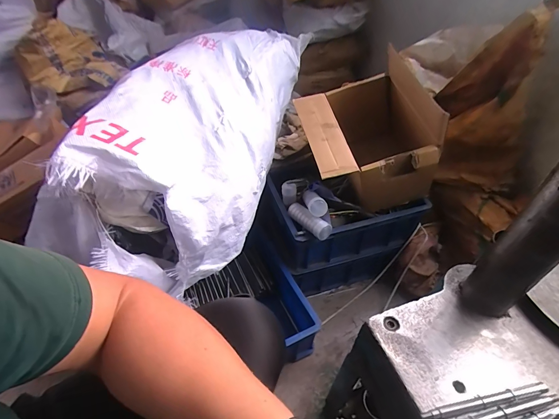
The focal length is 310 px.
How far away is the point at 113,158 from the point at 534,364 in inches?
27.69

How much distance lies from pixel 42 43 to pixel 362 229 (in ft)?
3.914

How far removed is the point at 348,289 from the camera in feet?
3.255

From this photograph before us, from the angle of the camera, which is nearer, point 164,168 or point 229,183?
point 164,168

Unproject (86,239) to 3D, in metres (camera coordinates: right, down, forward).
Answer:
(-0.376, 0.058, 0.609)

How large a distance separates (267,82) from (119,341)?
2.574 feet

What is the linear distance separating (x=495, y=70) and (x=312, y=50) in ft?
2.562

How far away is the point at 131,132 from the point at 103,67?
0.744 meters

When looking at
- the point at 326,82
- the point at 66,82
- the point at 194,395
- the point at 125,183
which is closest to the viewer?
the point at 194,395

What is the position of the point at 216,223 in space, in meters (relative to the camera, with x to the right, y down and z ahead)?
(-0.134, 0.030, 0.665)

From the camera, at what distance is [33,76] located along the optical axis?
1.142m

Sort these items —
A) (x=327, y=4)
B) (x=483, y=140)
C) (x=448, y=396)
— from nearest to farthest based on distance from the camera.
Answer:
(x=448, y=396)
(x=483, y=140)
(x=327, y=4)

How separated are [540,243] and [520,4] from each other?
0.846m

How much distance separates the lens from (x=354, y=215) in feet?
2.663

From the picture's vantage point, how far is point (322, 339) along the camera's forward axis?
0.871 m

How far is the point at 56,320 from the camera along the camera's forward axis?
24.4 centimetres

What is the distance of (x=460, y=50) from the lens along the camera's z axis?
932mm

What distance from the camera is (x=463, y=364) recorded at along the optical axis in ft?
1.326

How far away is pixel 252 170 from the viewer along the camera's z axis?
2.515 feet

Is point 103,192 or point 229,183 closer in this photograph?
point 103,192

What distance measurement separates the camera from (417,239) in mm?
932

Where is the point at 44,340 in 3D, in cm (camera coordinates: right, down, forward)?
(-17.7, 9.9, 23.6)

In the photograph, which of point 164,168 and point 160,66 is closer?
point 164,168
